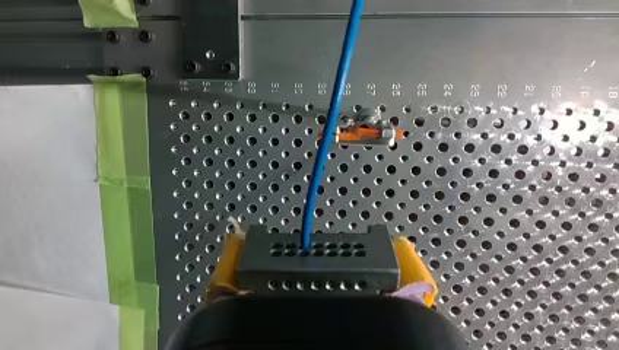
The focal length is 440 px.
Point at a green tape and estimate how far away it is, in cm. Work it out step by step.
Location: (123, 164)
Edge pixels: (117, 77), (135, 307)
Apparent size = √((135 - 117)² + (307 - 77)²) = 231 px
Physical size ≈ 21.6 cm
Depth = focal length × physical size / apparent size = 440 × 21.6 / 231 = 41.1 cm
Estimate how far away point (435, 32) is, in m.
0.341
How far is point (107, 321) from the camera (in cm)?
43.6
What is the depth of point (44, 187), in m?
0.419
